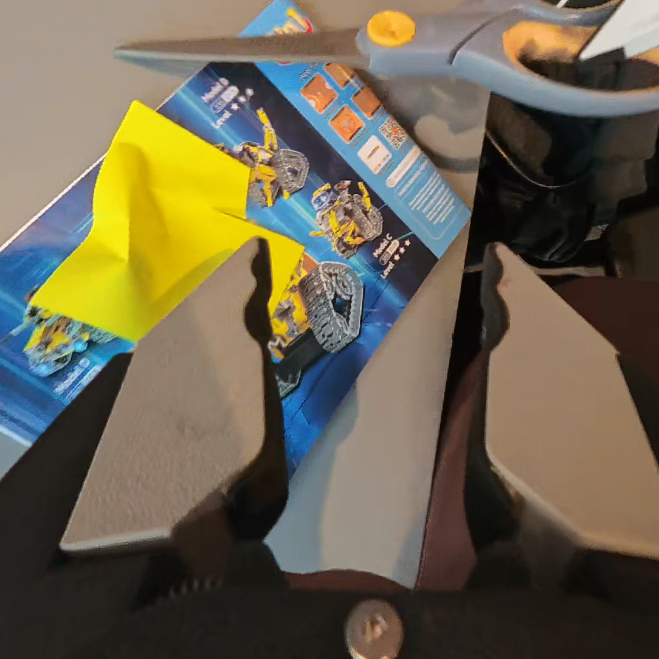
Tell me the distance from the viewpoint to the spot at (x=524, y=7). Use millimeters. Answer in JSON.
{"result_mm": 163}
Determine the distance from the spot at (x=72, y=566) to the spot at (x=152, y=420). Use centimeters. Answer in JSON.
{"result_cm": 2.2}
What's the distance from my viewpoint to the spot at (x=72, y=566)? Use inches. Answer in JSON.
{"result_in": 2.6}
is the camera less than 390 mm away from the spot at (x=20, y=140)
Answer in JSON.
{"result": true}
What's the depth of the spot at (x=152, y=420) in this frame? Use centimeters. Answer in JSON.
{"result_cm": 8.3}
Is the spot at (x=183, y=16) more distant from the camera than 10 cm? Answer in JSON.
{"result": true}
